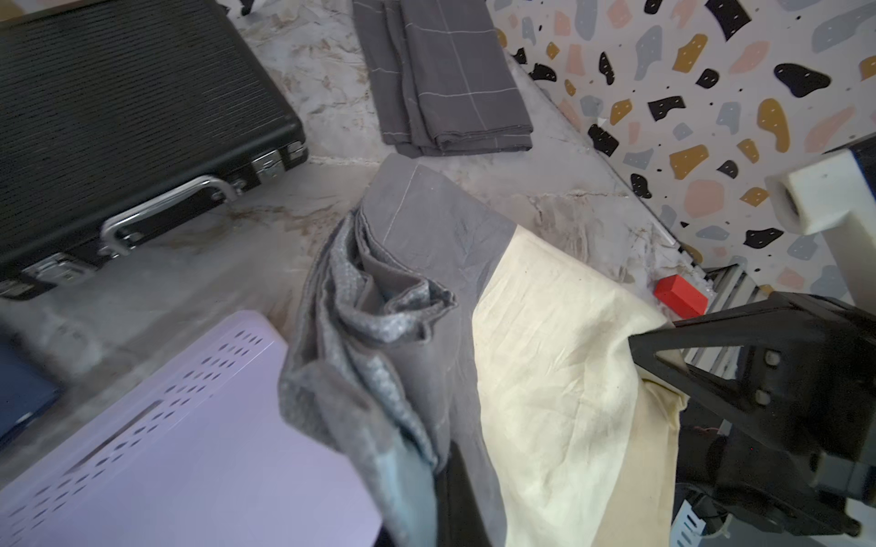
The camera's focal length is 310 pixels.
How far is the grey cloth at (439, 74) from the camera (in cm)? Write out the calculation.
Actual size ≈ 20.9 cm
Edge pixels: (370, 80), (508, 69)
Apparent size = sqrt((508 - 370)^2 + (80 - 69)^2) = 138 px
Distance from the camera = focal length * actual size / apparent size = 310 * 20.9 / 138 = 46.9 cm
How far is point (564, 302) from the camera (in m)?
0.201
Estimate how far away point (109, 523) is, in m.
0.256
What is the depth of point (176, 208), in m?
0.292
